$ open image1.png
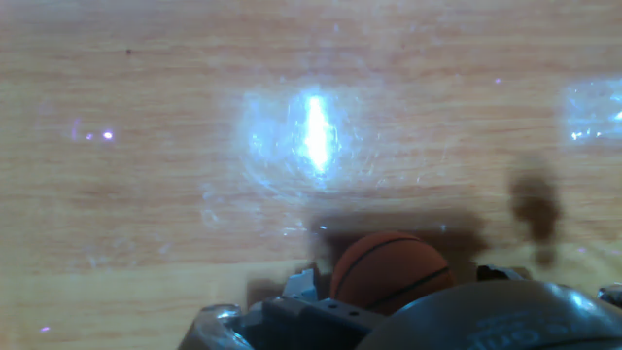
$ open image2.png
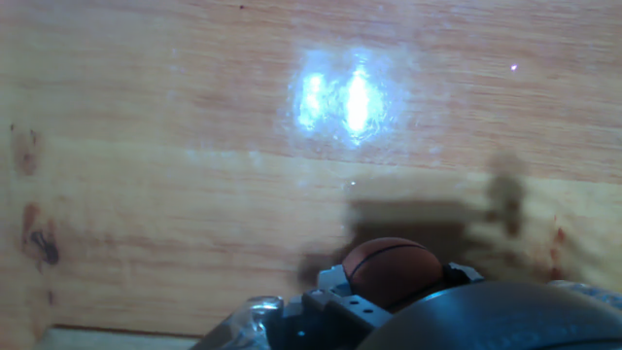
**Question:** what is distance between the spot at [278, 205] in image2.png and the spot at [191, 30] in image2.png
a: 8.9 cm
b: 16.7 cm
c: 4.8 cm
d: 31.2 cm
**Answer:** b

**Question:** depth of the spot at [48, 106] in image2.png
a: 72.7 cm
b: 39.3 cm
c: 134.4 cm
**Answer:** b

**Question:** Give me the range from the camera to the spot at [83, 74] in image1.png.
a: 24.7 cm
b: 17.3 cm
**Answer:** a

